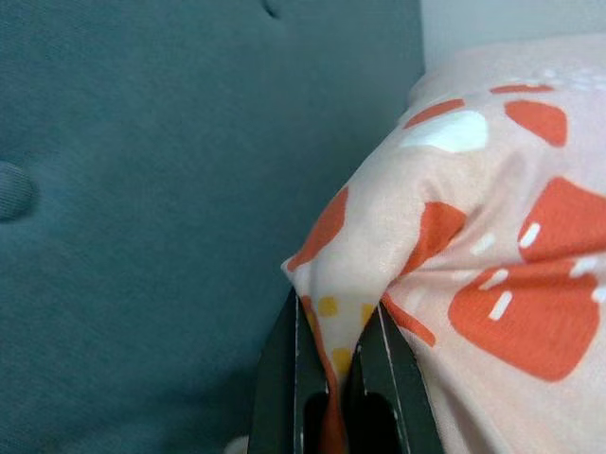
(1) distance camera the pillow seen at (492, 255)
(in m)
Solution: 0.109 meters
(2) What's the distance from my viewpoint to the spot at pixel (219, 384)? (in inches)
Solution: 8.1 inches
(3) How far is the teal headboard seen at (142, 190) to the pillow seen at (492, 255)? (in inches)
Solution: 5.4 inches
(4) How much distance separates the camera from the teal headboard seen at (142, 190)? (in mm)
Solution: 165 millimeters
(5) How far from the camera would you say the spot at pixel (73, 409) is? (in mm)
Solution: 145 millimeters
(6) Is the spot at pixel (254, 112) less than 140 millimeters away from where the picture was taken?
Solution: no
